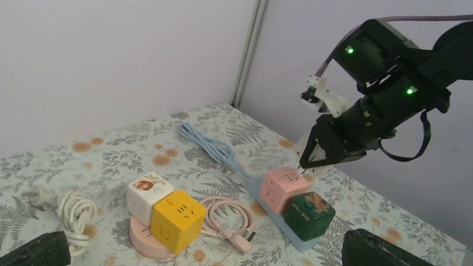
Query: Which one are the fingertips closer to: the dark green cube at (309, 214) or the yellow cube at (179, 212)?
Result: The yellow cube
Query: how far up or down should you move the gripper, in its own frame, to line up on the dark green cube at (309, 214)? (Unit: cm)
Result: Down by 23.7 centimetres
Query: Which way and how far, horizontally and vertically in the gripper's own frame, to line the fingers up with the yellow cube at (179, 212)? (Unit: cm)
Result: Left by 3.2 centimetres / down by 20.3 centimetres
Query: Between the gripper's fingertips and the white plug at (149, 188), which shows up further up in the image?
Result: The white plug at (149, 188)
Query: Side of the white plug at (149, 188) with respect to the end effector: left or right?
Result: Left
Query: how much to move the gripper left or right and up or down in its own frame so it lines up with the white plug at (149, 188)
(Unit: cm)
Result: Left by 8.1 centimetres / down by 18.8 centimetres
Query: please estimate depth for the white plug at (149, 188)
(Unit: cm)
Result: 45.5 centimetres
